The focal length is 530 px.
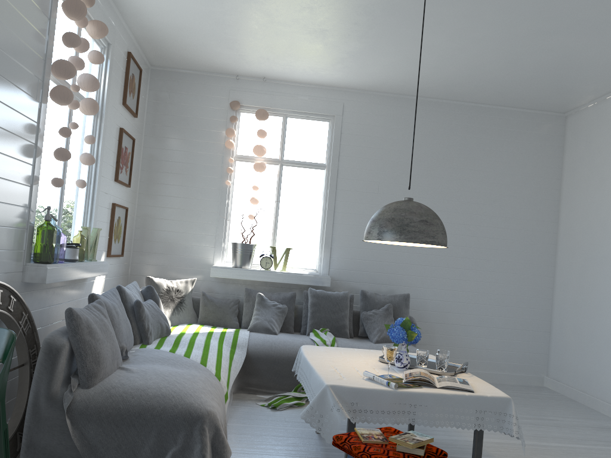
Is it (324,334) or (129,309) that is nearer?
(129,309)

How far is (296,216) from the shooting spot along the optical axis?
6.92 metres

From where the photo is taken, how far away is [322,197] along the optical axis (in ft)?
22.8

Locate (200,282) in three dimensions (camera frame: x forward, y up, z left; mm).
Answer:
(6726, -557, 1331)

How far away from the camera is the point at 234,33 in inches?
216

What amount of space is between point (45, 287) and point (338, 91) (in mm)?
4411

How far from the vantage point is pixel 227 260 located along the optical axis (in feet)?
22.4

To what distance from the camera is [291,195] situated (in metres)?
6.92

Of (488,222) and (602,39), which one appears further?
(488,222)

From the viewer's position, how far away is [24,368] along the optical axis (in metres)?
3.46

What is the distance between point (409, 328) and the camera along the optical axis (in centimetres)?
367

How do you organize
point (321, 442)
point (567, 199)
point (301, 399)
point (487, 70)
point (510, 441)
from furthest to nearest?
point (567, 199)
point (487, 70)
point (301, 399)
point (510, 441)
point (321, 442)

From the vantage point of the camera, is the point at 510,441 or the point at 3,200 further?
the point at 510,441

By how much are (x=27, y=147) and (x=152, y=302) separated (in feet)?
6.47

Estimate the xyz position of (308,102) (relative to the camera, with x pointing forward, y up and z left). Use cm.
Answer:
(689, 177, -3)

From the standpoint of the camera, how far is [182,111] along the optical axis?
22.2 feet

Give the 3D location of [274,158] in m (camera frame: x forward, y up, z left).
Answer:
(6.91, 1.04, 0.40)

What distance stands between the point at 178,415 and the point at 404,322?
5.29ft

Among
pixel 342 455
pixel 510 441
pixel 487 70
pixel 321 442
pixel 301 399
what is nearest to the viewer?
pixel 342 455

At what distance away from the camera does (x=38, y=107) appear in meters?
3.67

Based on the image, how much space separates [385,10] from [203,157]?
3061 mm

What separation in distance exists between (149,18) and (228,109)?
66.8 inches

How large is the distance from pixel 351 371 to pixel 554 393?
171 inches
